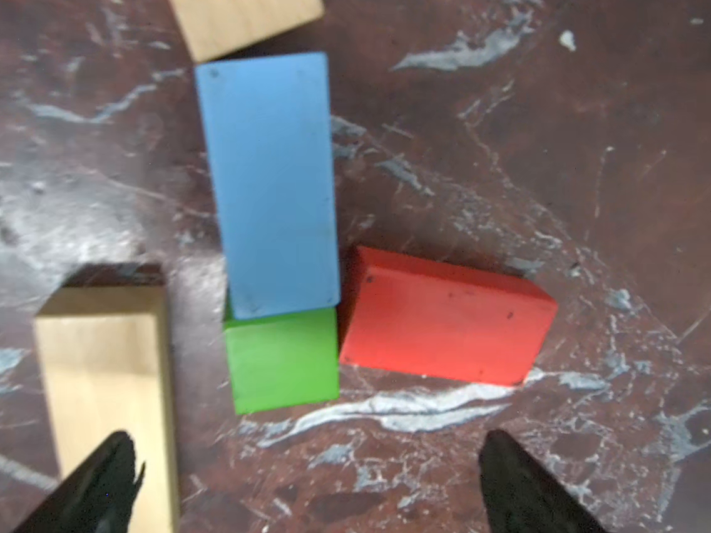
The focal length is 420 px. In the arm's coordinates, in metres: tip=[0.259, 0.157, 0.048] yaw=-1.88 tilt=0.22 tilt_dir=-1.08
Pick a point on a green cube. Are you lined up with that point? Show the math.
Green cube: pixel (280, 349)
Where the gripper would land: (295, 374)
Offset right in the image ≈ -0.004 m
Offset up in the image ≈ 0.008 m
Image right, in the arm's axes = (cos(yaw), sin(yaw)) = (cos(-1.88), sin(-1.88)) = (-0.304, -0.953)
Image up, in the arm's axes = (-sin(yaw), cos(yaw)) = (0.953, -0.304)
Move = offset right * image right + offset up * image up = -0.004 * (-0.304, -0.953) + 0.008 * (0.953, -0.304) = (0.009, 0.001) m
New position = tip + move = (0.259, 0.157) + (0.009, 0.001) = (0.268, 0.158) m
Distance to move = sqrt(0.009^2 + 0.001^2) = 0.009 m
Lined up (within 0.02 m)? 0.009 < 0.02, so yes
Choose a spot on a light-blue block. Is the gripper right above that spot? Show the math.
Light-blue block: pixel (263, 99)
Where the gripper would land: (295, 374)
Offset right in the image ≈ -0.007 m
Offset up in the image ≈ 0.071 m
Image right, in the arm's axes = (cos(yaw), sin(yaw)) = (cos(-1.88), sin(-1.88)) = (-0.304, -0.953)
Image up, in the arm's axes = (-sin(yaw), cos(yaw)) = (0.953, -0.304)
Move = offset right * image right + offset up * image up = -0.007 * (-0.304, -0.953) + 0.071 * (0.953, -0.304) = (0.070, -0.015) m
New position = tip + move = (0.259, 0.157) + (0.070, -0.015) = (0.329, 0.142) m
Distance to move = sqrt(0.070^2 + (-0.015)^2) = 0.072 m
Lined up (within 0.02 m)? 0.072 >= 0.02, so no
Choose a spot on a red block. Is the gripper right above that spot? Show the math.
Red block: pixel (430, 318)
Where the gripper would land: (295, 374)
Offset right in the image ≈ 0.038 m
Offset up in the image ≈ 0.014 m
Image right, in the arm's axes = (cos(yaw), sin(yaw)) = (cos(-1.88), sin(-1.88)) = (-0.304, -0.953)
Image up, in the arm's axes = (-sin(yaw), cos(yaw)) = (0.953, -0.304)
Move = offset right * image right + offset up * image up = 0.038 * (-0.304, -0.953) + 0.014 * (0.953, -0.304) = (0.002, -0.040) m
New position = tip + move = (0.259, 0.157) + (0.002, -0.040) = (0.261, 0.117) m
Distance to move = sqrt(0.002^2 + (-0.040)^2) = 0.040 m
Lined up (within 0.02 m)? 0.040 >= 0.02, so no
